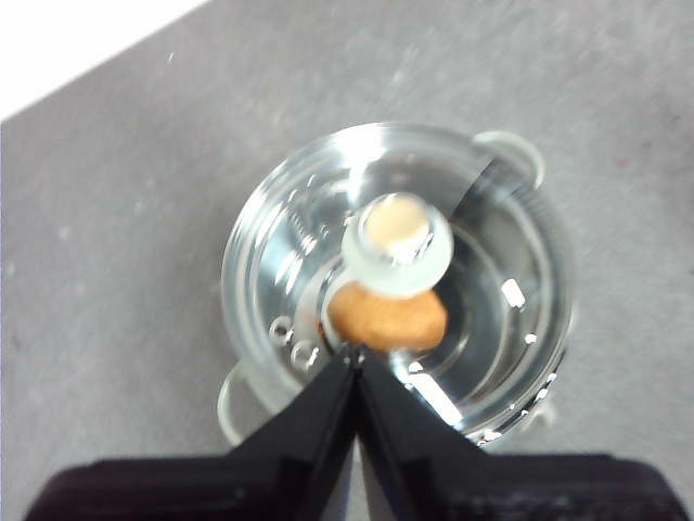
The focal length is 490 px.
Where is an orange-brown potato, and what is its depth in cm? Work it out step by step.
Pixel: (387, 318)
Opposite edges: (328, 313), (446, 325)
Size in the image = √((446 − 328)² + (325 − 313)²) = 119 px
Real size ≈ 9.0 cm
Distance from the camera = focal length × real size ÷ size in the image = 490 × 9.0 ÷ 119 = 37.1 cm
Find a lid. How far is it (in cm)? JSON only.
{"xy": [498, 293], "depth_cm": 42.4}
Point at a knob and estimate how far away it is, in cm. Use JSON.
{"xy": [397, 243], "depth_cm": 29.3}
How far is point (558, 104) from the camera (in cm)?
56.5
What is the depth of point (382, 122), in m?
0.573
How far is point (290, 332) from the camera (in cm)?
32.8
